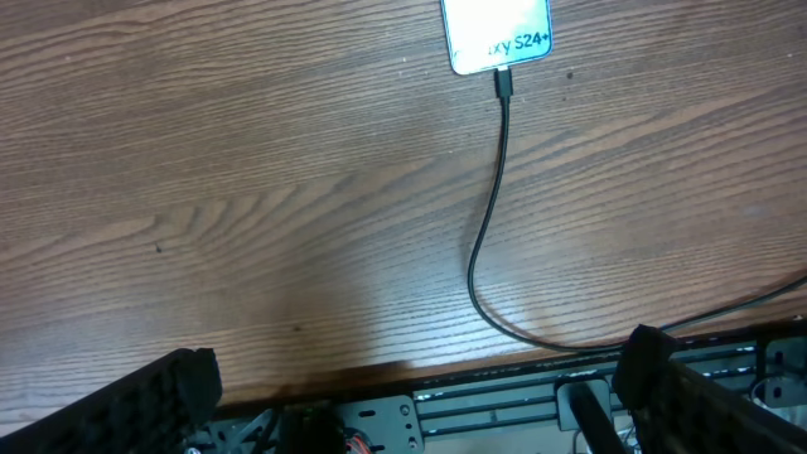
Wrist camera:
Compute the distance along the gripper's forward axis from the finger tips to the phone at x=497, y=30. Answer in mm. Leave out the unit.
266

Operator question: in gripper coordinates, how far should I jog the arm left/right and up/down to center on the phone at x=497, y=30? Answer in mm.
right: 69; up: 70

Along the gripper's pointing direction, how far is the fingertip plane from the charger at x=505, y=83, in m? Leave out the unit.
0.260

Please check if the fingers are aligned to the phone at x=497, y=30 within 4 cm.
Nope

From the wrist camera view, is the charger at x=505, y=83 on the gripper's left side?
Nope

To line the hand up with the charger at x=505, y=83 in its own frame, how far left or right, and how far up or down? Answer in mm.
right: 77; up: 33

